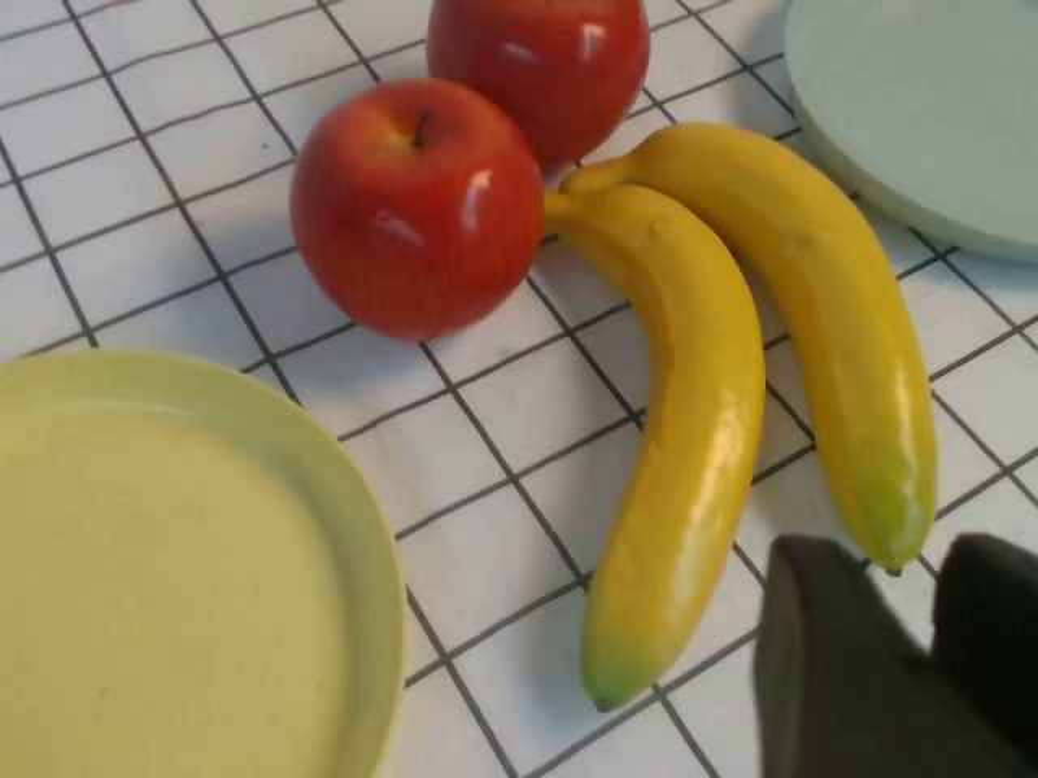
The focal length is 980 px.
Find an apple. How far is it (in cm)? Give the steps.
Position in the image: (416, 198)
Edges: (363, 95), (475, 320)
Apparent size = sqrt((475 - 363)^2 + (320 - 95)^2) = 251 px
True size: about 7.5 cm
Depth = focal length * true size / apparent size = 980 * 7.5 / 251 = 29.3 cm
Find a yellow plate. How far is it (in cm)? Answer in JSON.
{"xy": [203, 590], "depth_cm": 28.9}
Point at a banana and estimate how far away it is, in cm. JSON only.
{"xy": [660, 566], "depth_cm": 26.0}
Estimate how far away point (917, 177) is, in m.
0.374
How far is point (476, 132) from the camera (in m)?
0.291
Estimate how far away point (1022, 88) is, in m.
0.402
